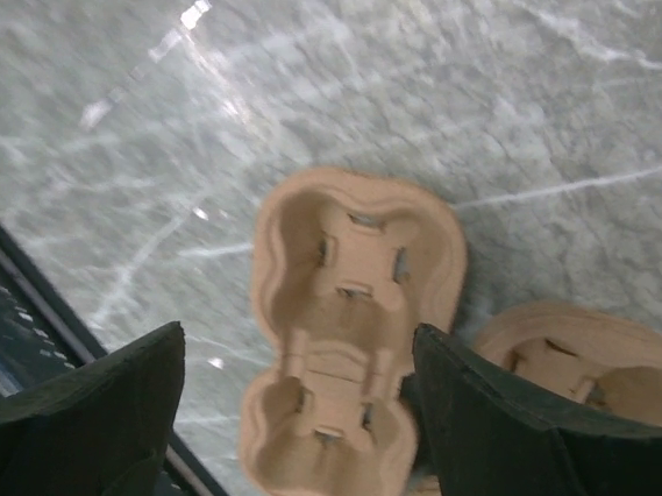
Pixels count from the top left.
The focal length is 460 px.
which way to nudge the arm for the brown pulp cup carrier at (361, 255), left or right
right
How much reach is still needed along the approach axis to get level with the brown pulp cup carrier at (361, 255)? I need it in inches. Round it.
approximately 4in
